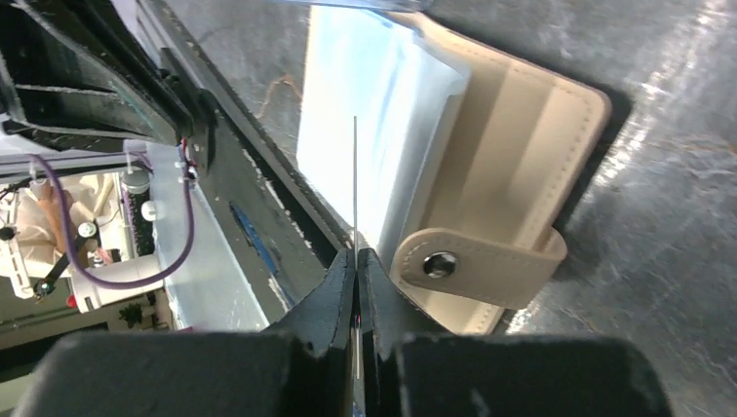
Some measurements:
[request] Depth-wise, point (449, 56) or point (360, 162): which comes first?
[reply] Point (449, 56)
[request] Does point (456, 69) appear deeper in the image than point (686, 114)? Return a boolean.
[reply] True
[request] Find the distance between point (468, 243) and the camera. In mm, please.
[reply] Roughly 120 millimeters
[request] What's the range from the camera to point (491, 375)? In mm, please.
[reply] Roughly 32 millimeters
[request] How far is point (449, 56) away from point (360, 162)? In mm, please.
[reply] Roughly 69 millimeters
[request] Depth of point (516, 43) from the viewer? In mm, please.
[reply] Roughly 129 millimeters
